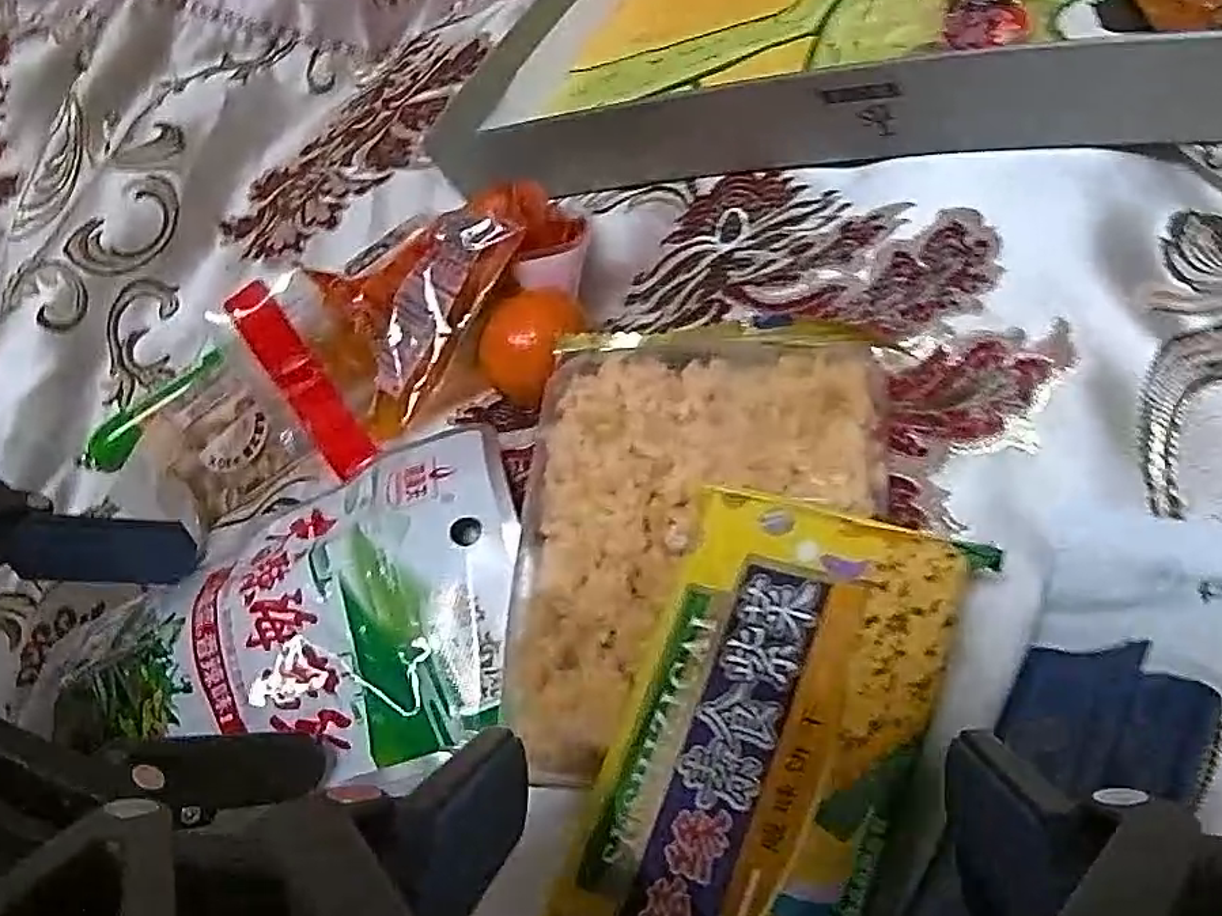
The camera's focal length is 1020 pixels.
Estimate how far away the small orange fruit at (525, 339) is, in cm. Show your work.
True size ≈ 3.2 cm
Opposite edges: (495, 388), (557, 291)
Apparent size = √((557 - 495)² + (388 - 291)²) = 115 px
Depth = focal length × true size / apparent size = 1020 × 3.2 / 115 = 28.4 cm
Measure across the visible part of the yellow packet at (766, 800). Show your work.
True size ≈ 4.9 cm
Opposite edges: (615, 738), (881, 848)
Apparent size = √((881 - 615)² + (848 - 738)²) = 288 px
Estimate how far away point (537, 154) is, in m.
0.339
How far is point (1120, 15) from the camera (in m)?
0.275
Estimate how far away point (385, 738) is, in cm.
21.4
